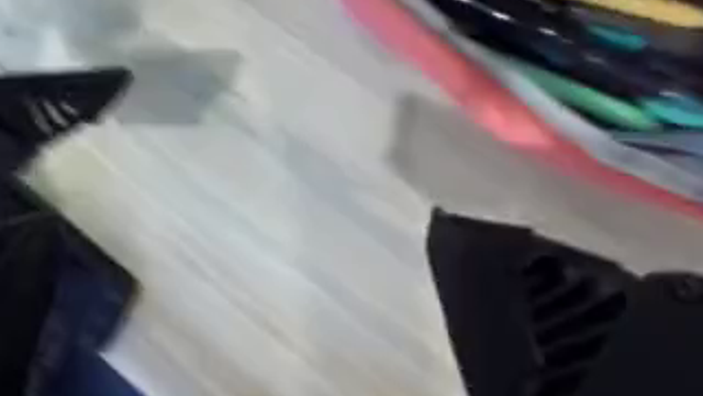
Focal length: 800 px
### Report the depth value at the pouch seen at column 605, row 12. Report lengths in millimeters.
357 mm

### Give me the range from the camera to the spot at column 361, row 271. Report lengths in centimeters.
46.2 cm

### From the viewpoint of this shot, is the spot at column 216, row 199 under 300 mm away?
no

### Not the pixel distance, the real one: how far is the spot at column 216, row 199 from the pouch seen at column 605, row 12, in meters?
0.240 m

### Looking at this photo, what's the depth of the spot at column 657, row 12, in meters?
0.352 m

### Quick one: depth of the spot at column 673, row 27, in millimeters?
352 mm

